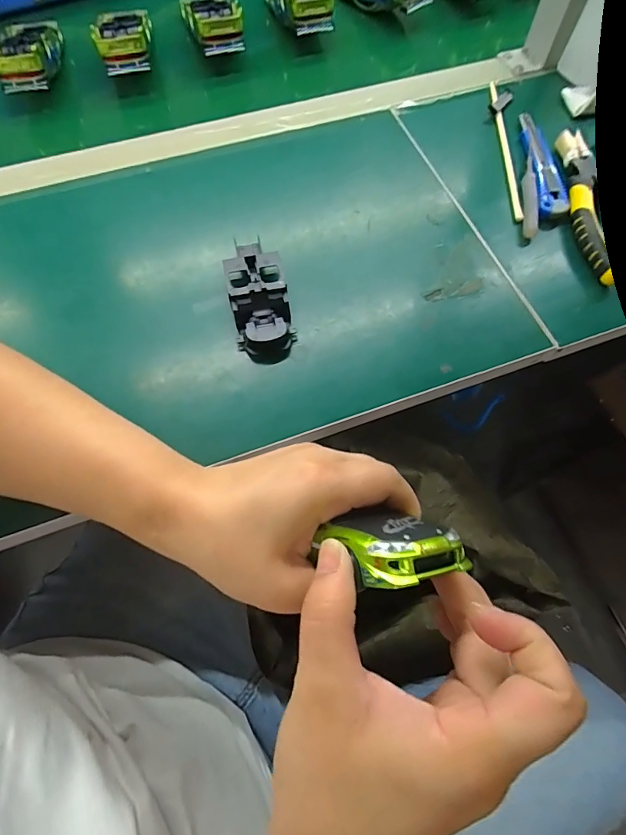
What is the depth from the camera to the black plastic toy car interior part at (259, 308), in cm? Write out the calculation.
Edges: (248, 244), (272, 363)
Real size across the view ≈ 9.1 cm
Size in the image = √((272 - 248)² + (363 - 244)²) = 121 px
Focal length ≈ 430 px
Distance = focal length × real size / size in the image = 430 × 9.1 / 121 = 32.3 cm
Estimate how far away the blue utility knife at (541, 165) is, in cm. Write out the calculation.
Edges: (528, 114), (554, 218)
Real size across the view ≈ 9.8 cm
Size in the image = √((554 - 528)² + (218 - 114)²) = 107 px
Distance = focal length × real size / size in the image = 430 × 9.8 / 107 = 39.4 cm
